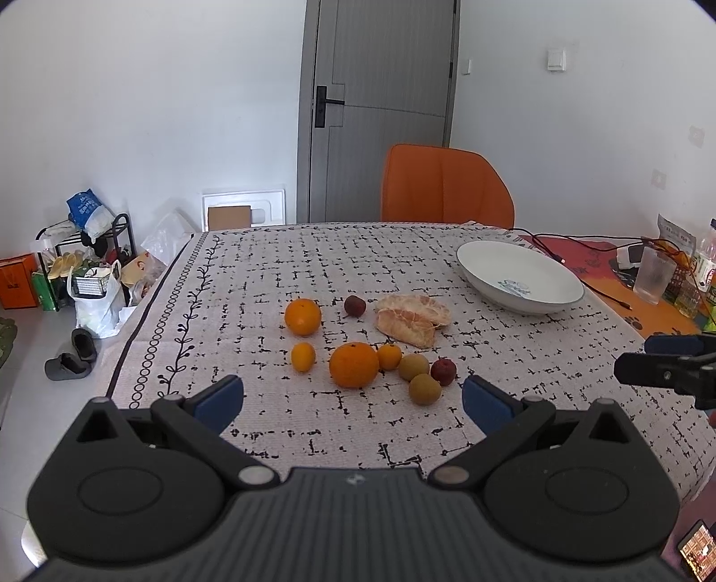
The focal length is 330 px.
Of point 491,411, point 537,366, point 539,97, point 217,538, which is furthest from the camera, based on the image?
point 539,97

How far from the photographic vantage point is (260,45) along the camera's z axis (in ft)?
4.27

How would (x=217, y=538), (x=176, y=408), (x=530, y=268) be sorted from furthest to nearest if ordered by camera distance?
(x=530, y=268) > (x=176, y=408) > (x=217, y=538)

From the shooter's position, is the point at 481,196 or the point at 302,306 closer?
the point at 302,306

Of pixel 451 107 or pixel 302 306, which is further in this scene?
pixel 451 107

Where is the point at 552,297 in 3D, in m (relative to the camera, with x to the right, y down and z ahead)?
(0.297, -0.002, 0.439)

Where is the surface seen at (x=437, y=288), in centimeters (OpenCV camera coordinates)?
(11.3, -1.5, 45.1)

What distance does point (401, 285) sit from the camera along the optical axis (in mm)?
448

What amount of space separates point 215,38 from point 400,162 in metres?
1.33

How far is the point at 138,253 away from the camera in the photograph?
1645mm

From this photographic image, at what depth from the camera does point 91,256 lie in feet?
4.69

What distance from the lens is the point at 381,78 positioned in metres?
1.52

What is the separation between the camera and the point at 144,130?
136.4 centimetres

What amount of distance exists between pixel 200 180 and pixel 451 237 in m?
1.51

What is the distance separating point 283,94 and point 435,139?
0.90m

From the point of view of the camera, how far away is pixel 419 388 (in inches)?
10.44

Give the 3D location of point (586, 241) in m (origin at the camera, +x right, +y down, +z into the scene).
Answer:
(0.664, -0.165, 0.779)

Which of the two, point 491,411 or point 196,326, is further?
point 196,326

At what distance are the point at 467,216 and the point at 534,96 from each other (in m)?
0.70

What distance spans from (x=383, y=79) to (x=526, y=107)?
80.1cm

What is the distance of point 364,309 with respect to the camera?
0.38 meters

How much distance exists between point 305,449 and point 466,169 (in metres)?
1.00

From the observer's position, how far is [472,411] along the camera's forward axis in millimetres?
118
